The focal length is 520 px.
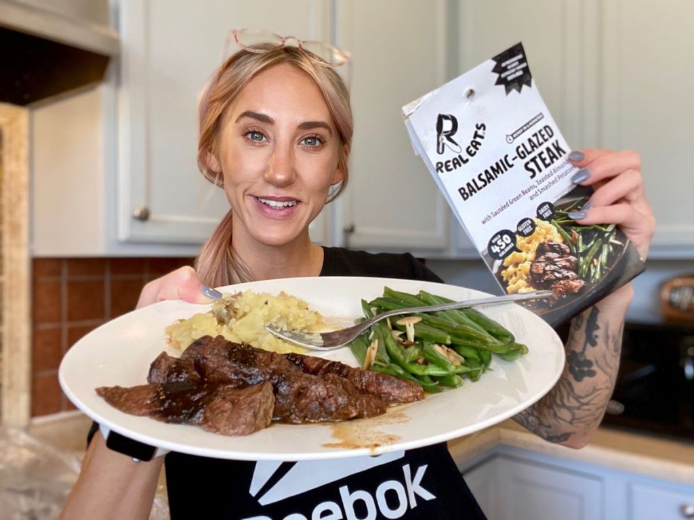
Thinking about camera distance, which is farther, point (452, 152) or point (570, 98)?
point (570, 98)

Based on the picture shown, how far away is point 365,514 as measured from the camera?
0.48 metres

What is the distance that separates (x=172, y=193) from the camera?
826 millimetres

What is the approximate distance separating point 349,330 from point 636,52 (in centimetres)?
116

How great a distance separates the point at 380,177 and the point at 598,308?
1.47 ft

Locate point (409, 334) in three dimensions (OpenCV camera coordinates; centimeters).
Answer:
(6, 7, 46)

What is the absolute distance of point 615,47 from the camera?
1.21 metres

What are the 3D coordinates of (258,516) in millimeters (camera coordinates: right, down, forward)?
(-80, 233, 467)

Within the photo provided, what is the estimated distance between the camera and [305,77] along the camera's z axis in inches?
15.5

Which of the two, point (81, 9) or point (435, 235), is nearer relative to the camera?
point (81, 9)

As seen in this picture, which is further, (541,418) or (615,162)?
(541,418)

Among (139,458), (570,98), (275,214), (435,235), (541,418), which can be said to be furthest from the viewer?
(570,98)

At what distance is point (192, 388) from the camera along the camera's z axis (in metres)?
0.35

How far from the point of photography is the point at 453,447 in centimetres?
87

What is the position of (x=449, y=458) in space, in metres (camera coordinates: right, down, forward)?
(0.12, 0.23, 0.59)

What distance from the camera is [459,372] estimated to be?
424 mm

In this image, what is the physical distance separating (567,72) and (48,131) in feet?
3.47

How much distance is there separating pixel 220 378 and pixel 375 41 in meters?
0.71

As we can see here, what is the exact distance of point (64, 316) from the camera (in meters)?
1.02

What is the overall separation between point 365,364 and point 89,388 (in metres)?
0.22

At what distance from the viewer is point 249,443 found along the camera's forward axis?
283mm

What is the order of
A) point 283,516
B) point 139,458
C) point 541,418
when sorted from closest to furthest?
point 139,458, point 283,516, point 541,418

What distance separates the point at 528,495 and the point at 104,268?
1.05 metres
